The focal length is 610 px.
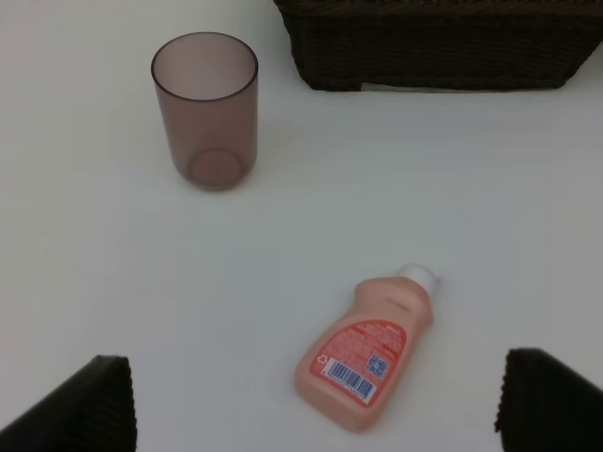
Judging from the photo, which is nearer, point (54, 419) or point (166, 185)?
point (54, 419)

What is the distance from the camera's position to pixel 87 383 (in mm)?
105

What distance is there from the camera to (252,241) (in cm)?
44.0

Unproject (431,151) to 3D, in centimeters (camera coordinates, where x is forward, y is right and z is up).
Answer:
(49.9, 10.6, 6.1)

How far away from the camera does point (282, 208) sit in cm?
45.9

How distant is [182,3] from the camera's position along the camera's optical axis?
588 mm

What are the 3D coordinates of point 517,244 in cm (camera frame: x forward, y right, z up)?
(45.1, 15.8, -1.4)

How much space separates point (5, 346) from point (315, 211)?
0.741 ft

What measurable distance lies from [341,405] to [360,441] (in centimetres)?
3.1

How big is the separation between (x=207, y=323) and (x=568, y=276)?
10.03 inches

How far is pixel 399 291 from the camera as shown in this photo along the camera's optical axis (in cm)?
38.7

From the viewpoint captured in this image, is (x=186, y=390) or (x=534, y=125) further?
(x=534, y=125)

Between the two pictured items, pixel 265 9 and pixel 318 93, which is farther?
pixel 265 9

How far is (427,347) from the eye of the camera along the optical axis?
400mm

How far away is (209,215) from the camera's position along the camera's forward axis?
45.2cm

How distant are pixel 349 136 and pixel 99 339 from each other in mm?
250

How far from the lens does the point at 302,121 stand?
51.2 centimetres

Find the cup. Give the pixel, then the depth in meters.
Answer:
(205, 108), 0.383 meters

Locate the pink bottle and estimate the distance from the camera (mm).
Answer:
[368,349], 363 mm
